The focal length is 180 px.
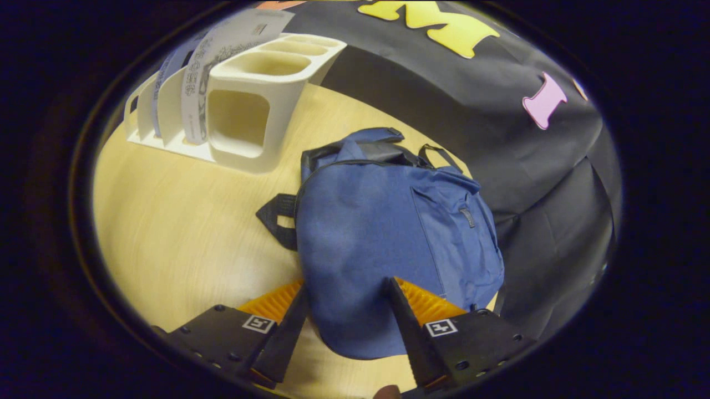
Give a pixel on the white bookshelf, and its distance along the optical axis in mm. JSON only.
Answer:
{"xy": [260, 122], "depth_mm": 160}

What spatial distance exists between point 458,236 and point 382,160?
163 millimetres

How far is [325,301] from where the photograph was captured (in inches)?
5.51

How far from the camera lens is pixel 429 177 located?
0.249 meters

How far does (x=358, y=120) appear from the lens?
1.290 feet

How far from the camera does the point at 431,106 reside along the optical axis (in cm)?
41.4

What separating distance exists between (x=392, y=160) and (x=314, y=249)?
0.626 feet

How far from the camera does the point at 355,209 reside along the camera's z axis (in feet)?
0.608

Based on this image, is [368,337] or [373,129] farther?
[373,129]

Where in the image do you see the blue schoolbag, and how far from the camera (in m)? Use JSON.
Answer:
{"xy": [383, 221], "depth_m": 0.189}

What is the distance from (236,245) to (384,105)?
558mm

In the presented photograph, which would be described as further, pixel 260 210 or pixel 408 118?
pixel 408 118

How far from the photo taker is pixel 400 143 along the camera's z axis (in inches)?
16.60

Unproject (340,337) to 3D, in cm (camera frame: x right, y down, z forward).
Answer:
(-0.9, 12.2, 12.8)

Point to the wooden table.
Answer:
(183, 238)

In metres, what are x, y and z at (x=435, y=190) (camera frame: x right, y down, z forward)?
(0.125, -0.044, 0.249)

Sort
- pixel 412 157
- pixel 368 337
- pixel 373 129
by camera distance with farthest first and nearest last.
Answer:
pixel 373 129 > pixel 412 157 > pixel 368 337

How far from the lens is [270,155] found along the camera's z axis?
0.206 m

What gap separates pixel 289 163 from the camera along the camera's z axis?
25.2 centimetres

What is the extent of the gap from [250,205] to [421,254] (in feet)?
0.690
